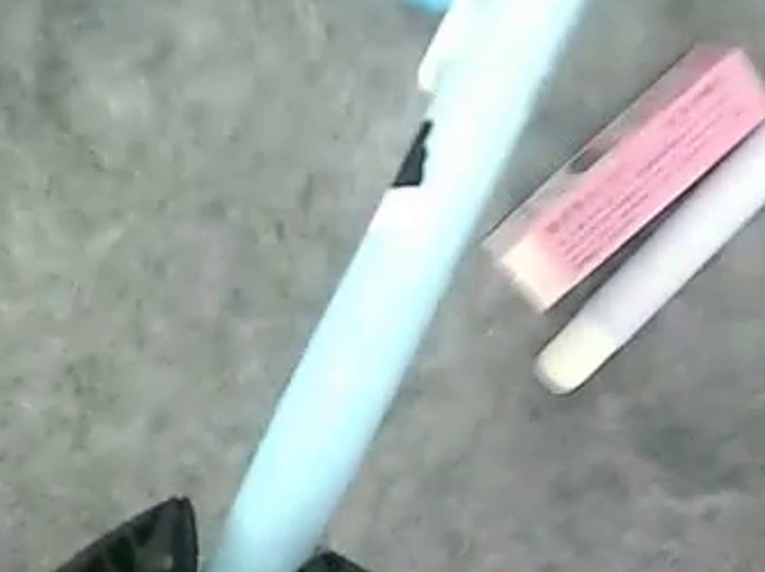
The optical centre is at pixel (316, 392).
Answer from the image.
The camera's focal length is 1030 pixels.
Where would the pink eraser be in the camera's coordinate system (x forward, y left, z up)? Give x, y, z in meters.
0.206, -0.067, 0.047

